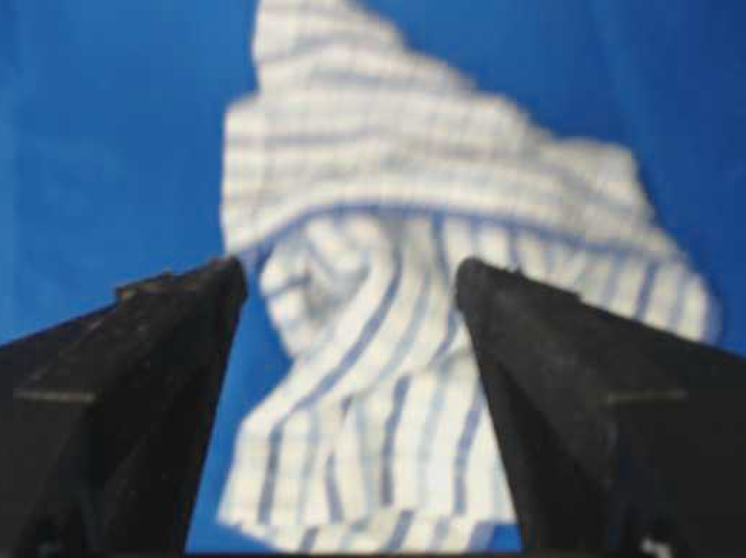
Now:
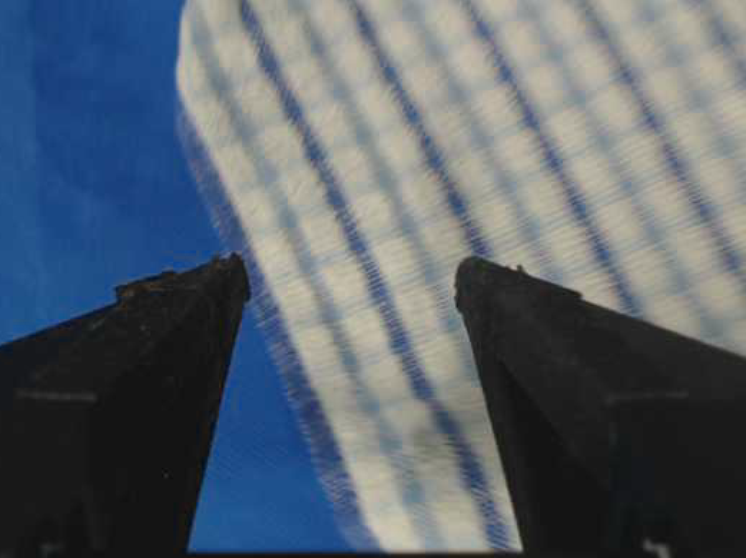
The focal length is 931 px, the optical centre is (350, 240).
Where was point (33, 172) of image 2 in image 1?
[11, 267]
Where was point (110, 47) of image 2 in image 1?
[67, 190]
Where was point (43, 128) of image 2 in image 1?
[20, 239]
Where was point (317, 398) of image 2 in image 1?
hidden
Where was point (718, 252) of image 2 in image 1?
[445, 324]
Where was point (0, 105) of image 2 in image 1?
out of view
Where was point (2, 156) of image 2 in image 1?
out of view
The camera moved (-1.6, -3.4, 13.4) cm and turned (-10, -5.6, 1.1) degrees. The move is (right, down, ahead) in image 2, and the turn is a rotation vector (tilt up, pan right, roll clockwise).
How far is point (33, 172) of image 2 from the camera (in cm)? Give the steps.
Same point in image 1: (11, 267)
Lens distortion: small
Without the rotation = (11, 267) rotated by (10, 5.6, -1.1) degrees = (107, 111)
Disparity in x = 107 - 33 = 74 px
Pixels from centre = 107 - 350 = -243 px
Depth = (focal length * move right - pixels from centre * move ahead) / disparity = (931 * (-1.6) - (-243) * 13.4) / 74 = (-1489.6 - (-3256.2)) / 74 = 1766.6 / 74 = 23.9 cm
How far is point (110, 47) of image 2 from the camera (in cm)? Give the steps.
Same point in image 1: (67, 190)
Lens distortion: small
Without the rotation = (67, 190) rotated by (10, 5.6, -1.1) degrees = (156, 32)
Disparity in x = 156 - 110 = 46 px
Pixels from centre = 156 - 350 = -194 px
Depth = (focal length * move right - pixels from centre * move ahead) / disparity = (931 * (-1.6) - (-194) * 13.4) / 46 = (-1489.6 - (-2599.6)) / 46 = 1110 / 46 = 24.1 cm
